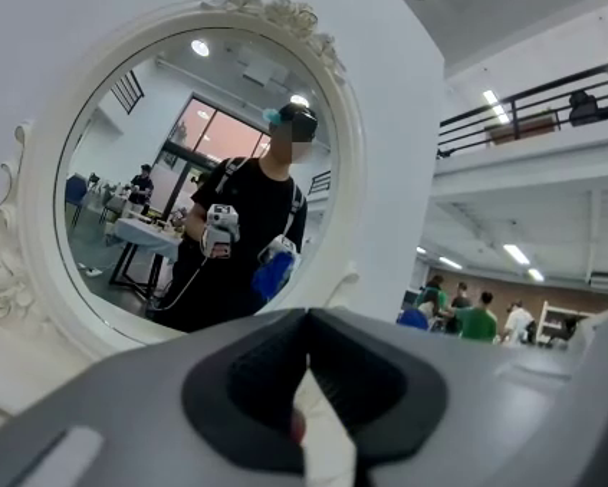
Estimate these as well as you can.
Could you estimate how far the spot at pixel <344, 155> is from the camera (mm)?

Approximately 370 mm.

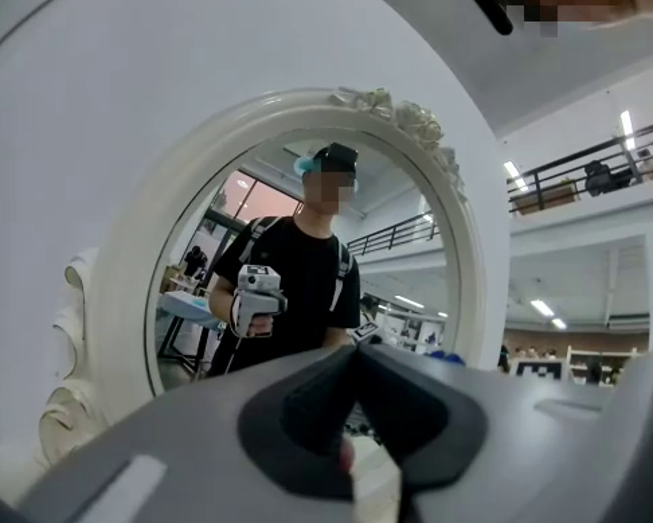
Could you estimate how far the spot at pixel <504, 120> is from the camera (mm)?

Approximately 2184 mm.

